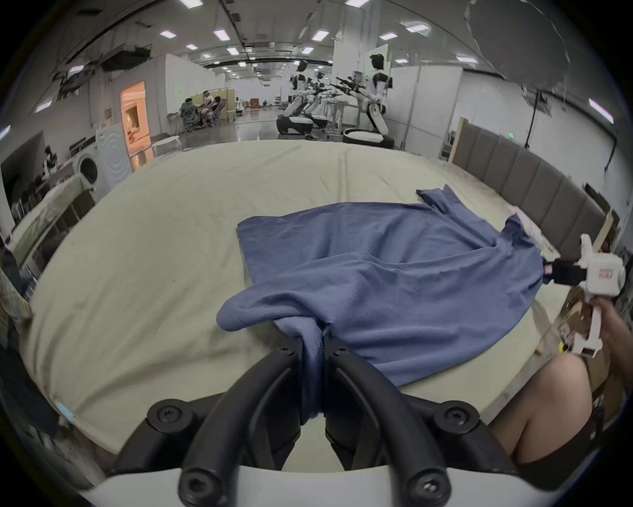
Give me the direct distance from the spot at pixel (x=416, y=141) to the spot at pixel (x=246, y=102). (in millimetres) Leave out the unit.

6285

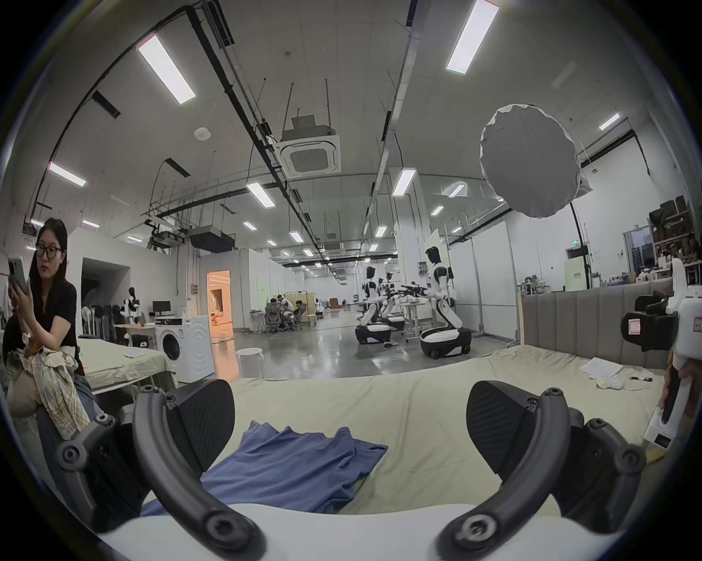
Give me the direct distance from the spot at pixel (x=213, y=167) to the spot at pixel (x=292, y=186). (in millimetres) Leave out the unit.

3057

